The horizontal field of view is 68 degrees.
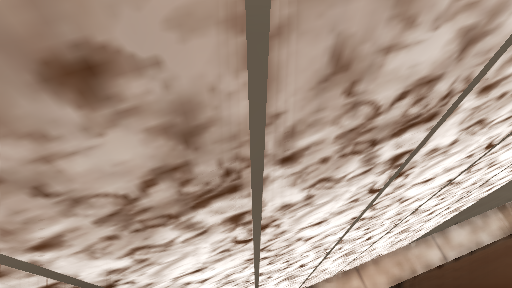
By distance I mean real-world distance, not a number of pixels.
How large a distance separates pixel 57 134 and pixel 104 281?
0.697 feet

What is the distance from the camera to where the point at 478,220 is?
1366 millimetres

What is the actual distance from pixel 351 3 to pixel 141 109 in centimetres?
7.9

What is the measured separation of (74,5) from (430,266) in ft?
4.711

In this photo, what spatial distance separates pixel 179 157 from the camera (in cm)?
17.1

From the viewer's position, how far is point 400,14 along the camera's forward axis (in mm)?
140

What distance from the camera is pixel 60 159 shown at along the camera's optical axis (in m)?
0.139

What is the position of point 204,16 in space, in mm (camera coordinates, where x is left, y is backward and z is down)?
(14, -106, -36)

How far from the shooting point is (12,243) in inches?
7.19

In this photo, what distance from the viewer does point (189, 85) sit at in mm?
130

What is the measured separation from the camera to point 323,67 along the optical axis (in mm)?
151

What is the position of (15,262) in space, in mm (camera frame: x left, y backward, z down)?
(129, -203, 64)

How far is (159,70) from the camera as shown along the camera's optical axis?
118mm

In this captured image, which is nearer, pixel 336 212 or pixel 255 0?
pixel 255 0

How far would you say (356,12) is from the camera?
130 millimetres

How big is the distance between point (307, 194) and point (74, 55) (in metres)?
0.228

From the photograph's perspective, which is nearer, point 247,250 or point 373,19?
point 373,19

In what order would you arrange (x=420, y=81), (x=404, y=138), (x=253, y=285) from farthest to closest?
1. (x=253, y=285)
2. (x=404, y=138)
3. (x=420, y=81)

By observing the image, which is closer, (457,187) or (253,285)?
(457,187)

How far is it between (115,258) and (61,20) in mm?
207

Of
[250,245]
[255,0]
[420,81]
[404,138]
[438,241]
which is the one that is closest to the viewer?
[255,0]

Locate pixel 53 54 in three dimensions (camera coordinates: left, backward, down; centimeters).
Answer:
(5.3, -9.8, -2.3)

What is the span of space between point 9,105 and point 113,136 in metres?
0.037
